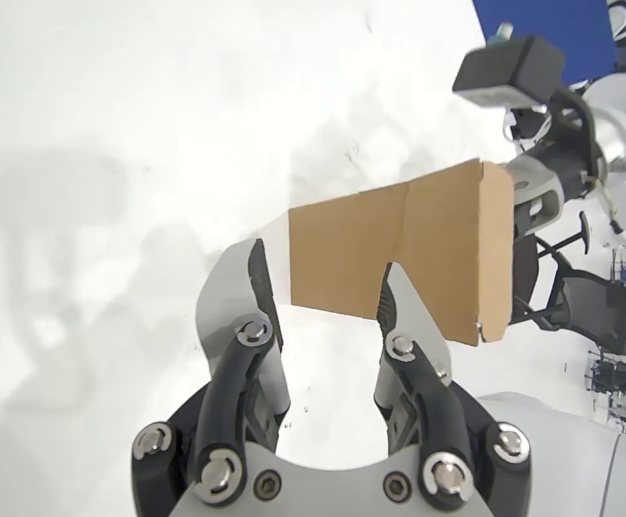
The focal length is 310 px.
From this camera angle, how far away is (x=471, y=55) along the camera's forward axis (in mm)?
208

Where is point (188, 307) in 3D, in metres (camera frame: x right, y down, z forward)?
(-0.082, 0.032, 0.203)

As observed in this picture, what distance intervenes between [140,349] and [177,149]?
0.415 ft

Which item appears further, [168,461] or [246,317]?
[246,317]

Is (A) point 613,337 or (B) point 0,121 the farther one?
(A) point 613,337

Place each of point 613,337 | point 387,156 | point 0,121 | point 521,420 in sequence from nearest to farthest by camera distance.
point 0,121 < point 387,156 < point 521,420 < point 613,337

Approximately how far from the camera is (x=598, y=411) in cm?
523.8

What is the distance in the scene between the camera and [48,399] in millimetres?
155

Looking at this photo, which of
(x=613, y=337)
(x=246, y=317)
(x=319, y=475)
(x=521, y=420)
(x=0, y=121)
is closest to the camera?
(x=319, y=475)

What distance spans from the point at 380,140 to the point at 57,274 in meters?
0.30

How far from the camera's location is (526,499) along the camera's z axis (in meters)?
0.06

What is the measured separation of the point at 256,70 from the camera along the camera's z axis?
0.777ft

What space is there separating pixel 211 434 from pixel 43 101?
0.19 m

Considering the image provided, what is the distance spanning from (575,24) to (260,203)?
1403 mm

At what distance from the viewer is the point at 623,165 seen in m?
0.21

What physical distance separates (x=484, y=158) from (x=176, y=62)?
1.556 ft

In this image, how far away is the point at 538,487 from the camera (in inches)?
12.08

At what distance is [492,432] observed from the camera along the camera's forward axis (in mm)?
70

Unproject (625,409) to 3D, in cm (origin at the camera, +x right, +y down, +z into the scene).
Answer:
(597.9, 286.6, 500.5)

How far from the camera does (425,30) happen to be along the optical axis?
1.263 ft

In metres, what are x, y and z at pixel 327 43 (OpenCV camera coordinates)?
(0.013, -0.197, 0.282)

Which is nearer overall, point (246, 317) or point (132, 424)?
point (246, 317)

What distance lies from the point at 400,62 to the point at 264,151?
227 millimetres
